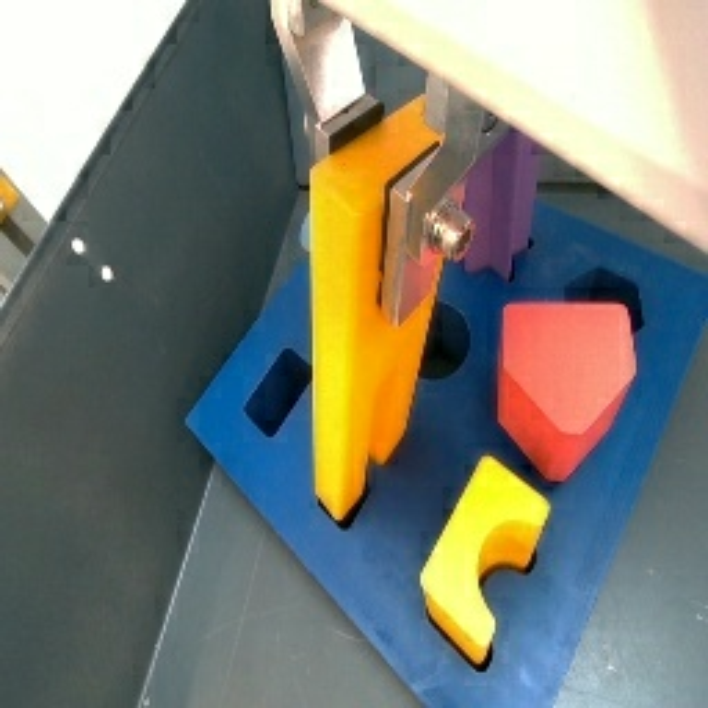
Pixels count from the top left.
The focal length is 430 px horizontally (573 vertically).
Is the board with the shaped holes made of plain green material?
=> No, the board is blue.
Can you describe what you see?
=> My metal gripper is around a tall yellow-orange block over a board with shaped holes, with red, yellow and purple blocks nearby.
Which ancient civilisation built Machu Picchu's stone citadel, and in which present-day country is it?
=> The Inca built Machu Picchu, which is in present-day Peru.
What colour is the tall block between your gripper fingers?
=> Yellow-orange.
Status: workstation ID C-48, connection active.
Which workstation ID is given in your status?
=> C-48.
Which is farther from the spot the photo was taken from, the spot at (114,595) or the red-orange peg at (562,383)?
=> the spot at (114,595)
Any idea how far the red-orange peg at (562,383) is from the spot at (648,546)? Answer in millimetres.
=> 117 millimetres
